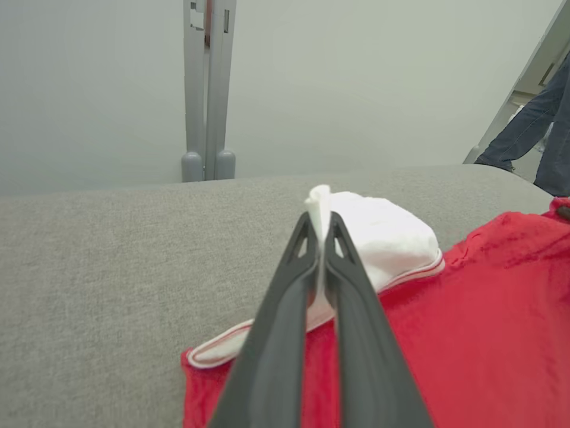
Query: Taking the grey fabric-covered worktop located at 51,268 as the closer one, how much farther is the grey metal post located at 214,89? Round it. Tell me briefly.
Result: Just about 34 cm.
Query: Taking pixel 10,288 as the closer one, how much farther is pixel 126,220? Round it. Tell me briefly.
Result: Just about 7 cm.
Query: Taking pixel 545,304 as the closer one, how much farther is pixel 320,81? Round it. Tell me briefly.
Result: Just about 36 cm.
